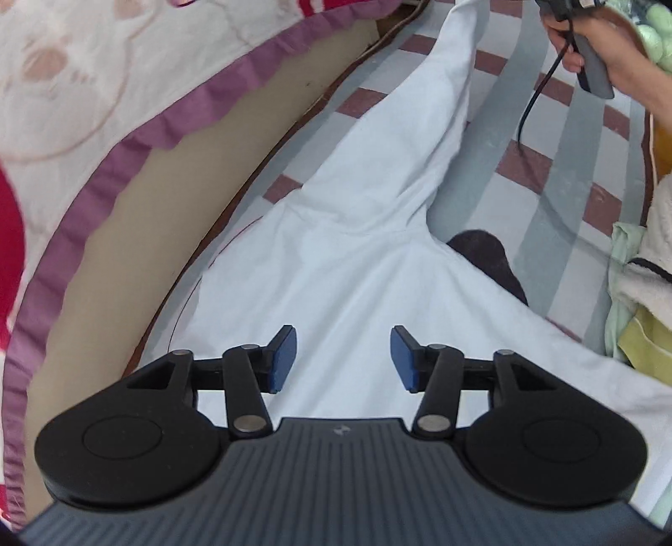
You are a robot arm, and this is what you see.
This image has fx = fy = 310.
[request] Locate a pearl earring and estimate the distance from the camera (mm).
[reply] Not in frame
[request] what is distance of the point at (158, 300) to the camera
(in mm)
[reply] 414
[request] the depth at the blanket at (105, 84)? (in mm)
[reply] 205
